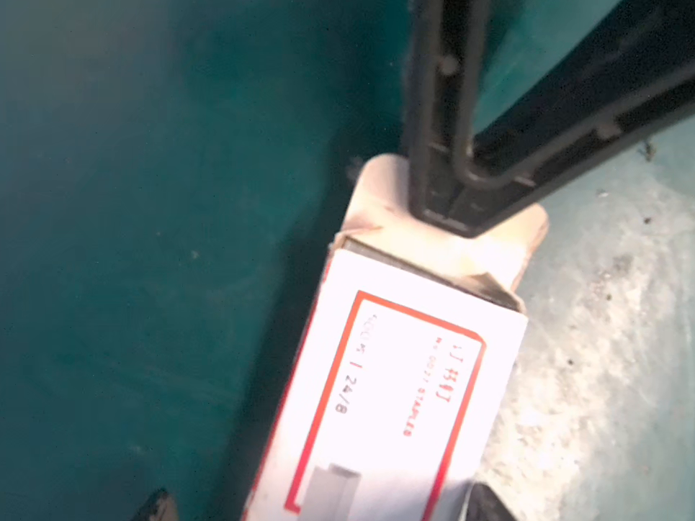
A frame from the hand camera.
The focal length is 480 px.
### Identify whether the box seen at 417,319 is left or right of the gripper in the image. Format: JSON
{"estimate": "right"}

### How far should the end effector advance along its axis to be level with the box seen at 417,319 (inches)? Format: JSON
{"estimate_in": 0.3}

